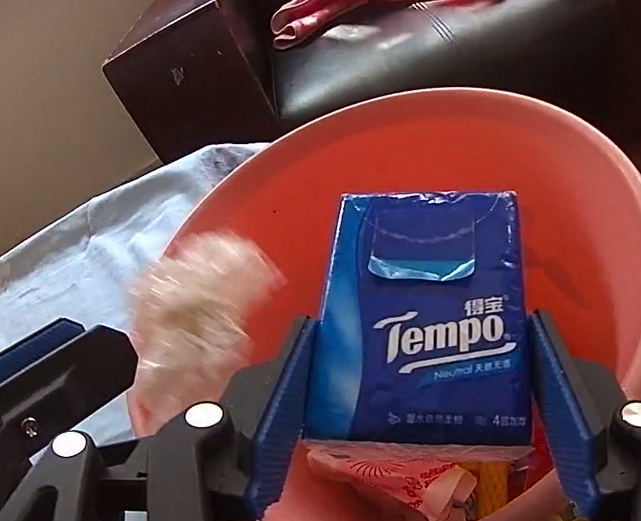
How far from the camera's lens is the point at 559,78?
0.632 meters

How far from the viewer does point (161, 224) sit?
0.330 meters

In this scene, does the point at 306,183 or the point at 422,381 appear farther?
the point at 306,183

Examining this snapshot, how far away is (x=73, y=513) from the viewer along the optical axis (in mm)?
62

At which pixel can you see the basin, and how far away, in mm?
(639, 215), 134 mm

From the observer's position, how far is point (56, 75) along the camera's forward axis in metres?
1.172

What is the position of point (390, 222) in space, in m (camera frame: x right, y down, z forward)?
(0.019, -0.010, 0.130)

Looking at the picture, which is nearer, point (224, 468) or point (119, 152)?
point (224, 468)

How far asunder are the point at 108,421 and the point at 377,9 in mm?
755

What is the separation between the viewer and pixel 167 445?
7.8 centimetres

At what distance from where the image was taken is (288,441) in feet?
0.316

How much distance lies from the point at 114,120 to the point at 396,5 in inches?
37.50

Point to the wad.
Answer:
(200,301)

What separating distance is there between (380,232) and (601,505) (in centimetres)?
8.8

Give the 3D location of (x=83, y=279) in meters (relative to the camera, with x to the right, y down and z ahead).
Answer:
(-0.189, 0.020, 0.350)

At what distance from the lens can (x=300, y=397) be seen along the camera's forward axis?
10.7 cm

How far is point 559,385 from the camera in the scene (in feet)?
0.280

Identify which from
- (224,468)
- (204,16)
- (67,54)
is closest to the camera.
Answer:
(224,468)

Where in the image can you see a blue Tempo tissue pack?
[428, 309]

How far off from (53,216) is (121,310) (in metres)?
1.442
